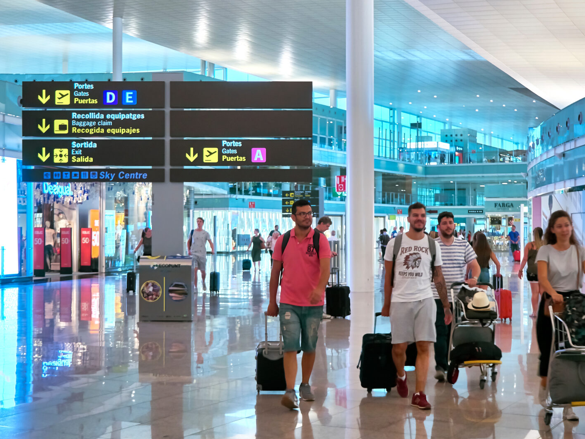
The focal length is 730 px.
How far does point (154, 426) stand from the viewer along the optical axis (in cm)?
547

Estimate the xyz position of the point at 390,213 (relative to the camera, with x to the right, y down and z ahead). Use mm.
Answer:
(8698, -513, 64657)

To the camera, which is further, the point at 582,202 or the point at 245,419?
the point at 582,202

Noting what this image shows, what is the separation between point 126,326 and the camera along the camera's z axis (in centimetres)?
1156

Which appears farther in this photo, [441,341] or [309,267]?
[441,341]

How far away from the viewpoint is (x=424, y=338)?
6084 millimetres

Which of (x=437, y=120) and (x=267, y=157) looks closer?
(x=267, y=157)

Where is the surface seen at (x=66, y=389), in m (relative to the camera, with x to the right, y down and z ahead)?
(-2.12, 1.59, 6.87)

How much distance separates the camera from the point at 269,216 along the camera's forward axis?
174ft

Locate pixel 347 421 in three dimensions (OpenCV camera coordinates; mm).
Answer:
(422, 1551, 5625)

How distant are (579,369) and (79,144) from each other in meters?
9.53

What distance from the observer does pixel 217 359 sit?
8507 mm

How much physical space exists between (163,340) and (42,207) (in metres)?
17.2

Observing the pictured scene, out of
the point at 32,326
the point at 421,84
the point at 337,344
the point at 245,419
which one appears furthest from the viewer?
the point at 421,84

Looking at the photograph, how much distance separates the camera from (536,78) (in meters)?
30.9

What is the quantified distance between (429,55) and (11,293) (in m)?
24.6

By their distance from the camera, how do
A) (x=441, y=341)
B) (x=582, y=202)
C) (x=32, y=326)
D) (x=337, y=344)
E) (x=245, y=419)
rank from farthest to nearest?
(x=582, y=202)
(x=32, y=326)
(x=337, y=344)
(x=441, y=341)
(x=245, y=419)

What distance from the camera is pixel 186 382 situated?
7.15m

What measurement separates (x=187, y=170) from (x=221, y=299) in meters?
4.37

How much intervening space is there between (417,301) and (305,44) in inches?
1104

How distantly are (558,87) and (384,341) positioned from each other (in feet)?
95.5

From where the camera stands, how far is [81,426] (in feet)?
18.1

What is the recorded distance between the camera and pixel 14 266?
22250mm
